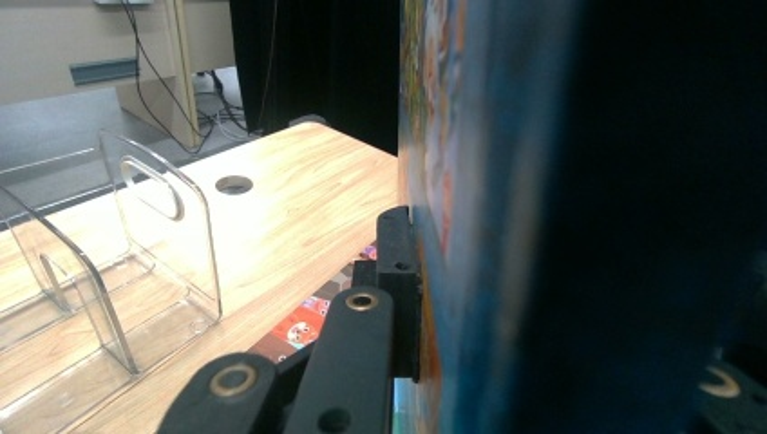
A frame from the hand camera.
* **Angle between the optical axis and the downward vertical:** 55°
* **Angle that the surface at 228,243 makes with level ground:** 0°
